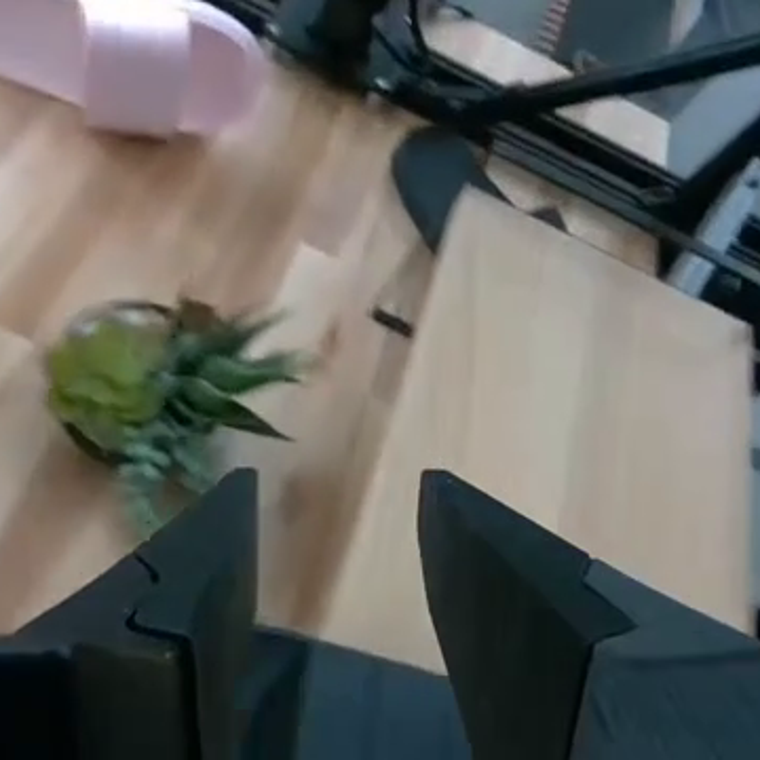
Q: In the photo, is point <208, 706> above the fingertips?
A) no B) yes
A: A
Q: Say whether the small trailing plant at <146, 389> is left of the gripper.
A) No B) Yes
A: B
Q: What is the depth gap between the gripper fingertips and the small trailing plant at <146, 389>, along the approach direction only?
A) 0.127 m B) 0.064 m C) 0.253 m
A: C
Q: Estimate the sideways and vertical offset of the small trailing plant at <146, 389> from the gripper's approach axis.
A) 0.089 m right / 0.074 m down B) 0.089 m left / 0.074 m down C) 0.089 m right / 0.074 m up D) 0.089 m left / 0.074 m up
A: B
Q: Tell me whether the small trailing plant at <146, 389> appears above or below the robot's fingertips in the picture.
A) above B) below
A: A
